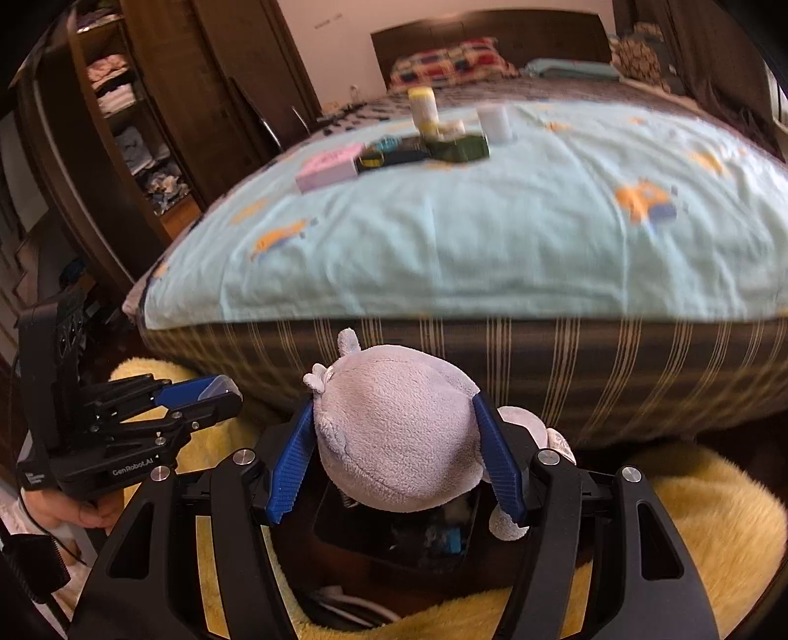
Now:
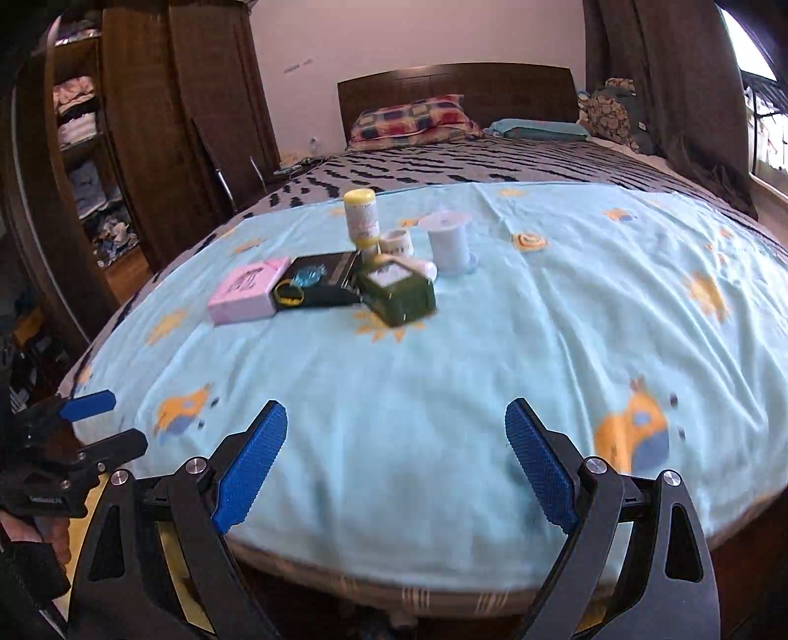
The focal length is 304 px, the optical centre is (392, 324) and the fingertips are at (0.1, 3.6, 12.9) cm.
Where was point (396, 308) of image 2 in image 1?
[460, 150]
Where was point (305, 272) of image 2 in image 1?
[383, 141]
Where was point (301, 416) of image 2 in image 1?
[395, 205]
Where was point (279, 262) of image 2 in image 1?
[357, 145]
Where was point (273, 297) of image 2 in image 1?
[357, 162]
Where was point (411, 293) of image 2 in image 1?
[470, 141]
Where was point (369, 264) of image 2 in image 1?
[432, 139]
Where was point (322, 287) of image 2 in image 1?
[398, 151]
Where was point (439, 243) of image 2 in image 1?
[487, 122]
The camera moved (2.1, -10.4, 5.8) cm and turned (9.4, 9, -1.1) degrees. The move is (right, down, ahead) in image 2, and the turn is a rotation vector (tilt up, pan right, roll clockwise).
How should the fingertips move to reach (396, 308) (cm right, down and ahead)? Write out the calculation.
Same point in image 1: (460, 150)
Lens distortion: too large to triangulate
Estimated depth ≈ 20.9 cm
Right of the camera = (x - centre x) * depth / focal length = (396 - 392) * 20.9 / 304 = 0.3 cm
Down from the camera = (y - centre y) * depth / focal length = (308 - 324) * 20.9 / 304 = -1.1 cm
From the fingertips = (right, down, depth) - fingertips = (0.3, -1.1, 20.9) - (0.1, 3.6, 12.9) = (0.2, -4.7, 8.0) cm
If I closed now, would that point be between the fingertips? no
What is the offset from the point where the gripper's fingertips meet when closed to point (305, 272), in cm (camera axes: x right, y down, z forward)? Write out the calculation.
Same point in image 1: (383, 141)
Lens distortion: too large to triangulate
Estimated depth ≈ 26.6 cm
Right of the camera ≈ -8.0 cm
Down from the camera ≈ -4.7 cm
From the fingertips = (right, down, depth) - fingertips = (-8.0, -4.7, 26.6) - (0.1, 3.6, 12.9) = (-8.1, -8.3, 13.7) cm
If I closed now, would that point be between the fingertips? no
